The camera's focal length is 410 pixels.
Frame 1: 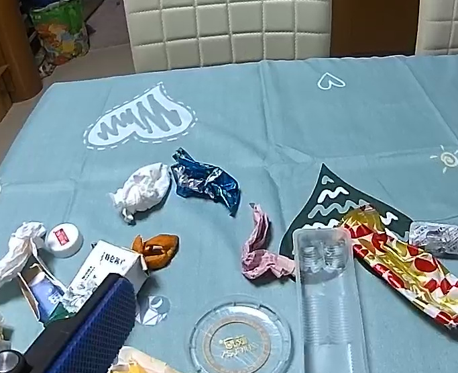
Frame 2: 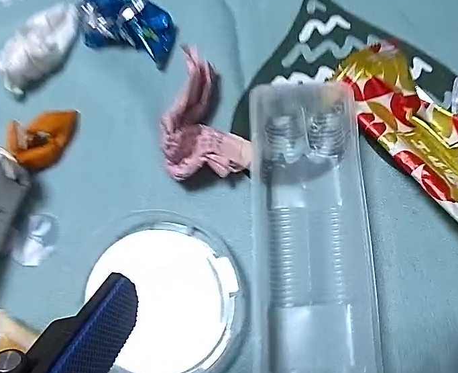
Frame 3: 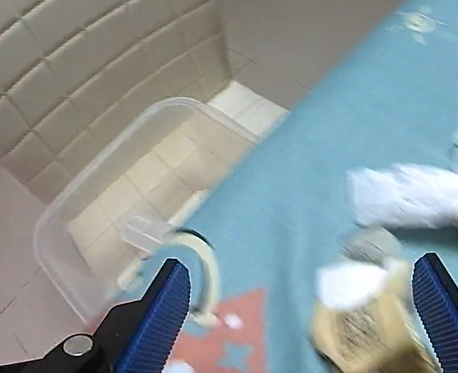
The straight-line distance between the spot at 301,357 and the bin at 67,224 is 36.8 cm.
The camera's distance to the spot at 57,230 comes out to 46.3 cm.
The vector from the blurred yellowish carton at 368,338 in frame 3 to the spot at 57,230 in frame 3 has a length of 40.4 cm.
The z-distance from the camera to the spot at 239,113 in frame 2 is 23.4 cm.
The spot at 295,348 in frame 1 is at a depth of 32.0 cm.
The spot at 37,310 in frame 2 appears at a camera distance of 20.4 cm.
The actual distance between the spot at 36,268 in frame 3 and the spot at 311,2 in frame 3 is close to 138.9 cm.
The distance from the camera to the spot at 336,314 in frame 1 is 33.7 cm.
